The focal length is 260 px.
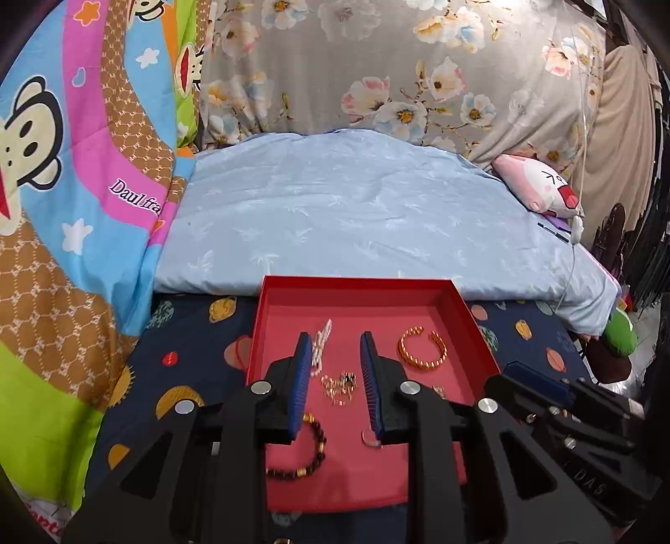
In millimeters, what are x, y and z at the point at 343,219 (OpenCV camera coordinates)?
(14, -92, 443)

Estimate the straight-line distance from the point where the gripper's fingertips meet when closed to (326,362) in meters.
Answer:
0.147

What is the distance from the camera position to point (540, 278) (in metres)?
0.380

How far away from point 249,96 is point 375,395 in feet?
3.460

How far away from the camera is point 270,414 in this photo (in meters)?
0.069

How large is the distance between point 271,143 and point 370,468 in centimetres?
91.6

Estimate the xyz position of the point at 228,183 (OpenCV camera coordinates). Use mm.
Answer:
(-243, -203, 526)

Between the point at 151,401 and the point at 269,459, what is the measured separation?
0.454 ft

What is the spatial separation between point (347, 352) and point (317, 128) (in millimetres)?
923

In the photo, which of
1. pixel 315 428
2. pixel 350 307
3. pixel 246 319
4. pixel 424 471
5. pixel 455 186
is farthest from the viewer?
pixel 455 186

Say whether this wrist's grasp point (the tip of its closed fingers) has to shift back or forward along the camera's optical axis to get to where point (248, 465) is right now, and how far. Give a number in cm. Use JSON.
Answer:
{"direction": "back", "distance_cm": 8.4}

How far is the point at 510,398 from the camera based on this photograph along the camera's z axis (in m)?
0.106

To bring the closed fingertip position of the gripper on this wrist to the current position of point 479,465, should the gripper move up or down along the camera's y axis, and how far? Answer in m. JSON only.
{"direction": "down", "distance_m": 0.018}

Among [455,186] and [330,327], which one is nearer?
[330,327]

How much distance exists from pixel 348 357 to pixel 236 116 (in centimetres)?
99.4

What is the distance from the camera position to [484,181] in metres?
0.871

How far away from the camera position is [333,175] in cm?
63.1

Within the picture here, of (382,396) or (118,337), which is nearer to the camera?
(382,396)

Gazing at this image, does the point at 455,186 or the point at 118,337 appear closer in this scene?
the point at 118,337

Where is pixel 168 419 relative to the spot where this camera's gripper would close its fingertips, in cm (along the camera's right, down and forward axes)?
(-5.1, 1.1, -7.3)

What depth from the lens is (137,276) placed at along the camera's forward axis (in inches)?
10.35

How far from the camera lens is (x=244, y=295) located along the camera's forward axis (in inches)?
12.29

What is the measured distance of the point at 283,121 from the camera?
878 millimetres

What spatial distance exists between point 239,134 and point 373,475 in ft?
3.650

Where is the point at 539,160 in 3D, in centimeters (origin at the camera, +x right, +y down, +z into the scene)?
(96.3, -52.6, 84.5)

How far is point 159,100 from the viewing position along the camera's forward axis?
0.393 metres

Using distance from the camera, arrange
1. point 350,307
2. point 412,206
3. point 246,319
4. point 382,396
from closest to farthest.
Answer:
point 382,396, point 246,319, point 350,307, point 412,206
